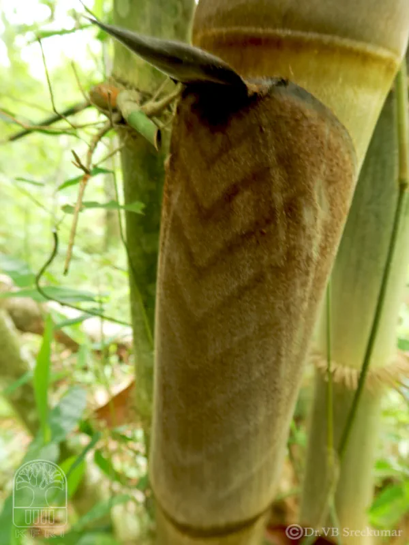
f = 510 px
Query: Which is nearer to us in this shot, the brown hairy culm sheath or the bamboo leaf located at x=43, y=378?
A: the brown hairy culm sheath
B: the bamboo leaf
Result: A
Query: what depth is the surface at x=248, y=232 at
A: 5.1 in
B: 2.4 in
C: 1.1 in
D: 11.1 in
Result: D
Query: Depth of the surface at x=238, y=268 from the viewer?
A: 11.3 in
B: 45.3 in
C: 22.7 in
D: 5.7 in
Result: A
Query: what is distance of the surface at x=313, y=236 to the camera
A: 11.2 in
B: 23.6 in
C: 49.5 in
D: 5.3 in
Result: A
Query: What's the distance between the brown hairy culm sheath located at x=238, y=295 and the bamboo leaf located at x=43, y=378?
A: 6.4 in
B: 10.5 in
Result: B
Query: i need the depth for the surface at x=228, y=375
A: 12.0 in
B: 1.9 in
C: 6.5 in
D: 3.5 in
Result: A
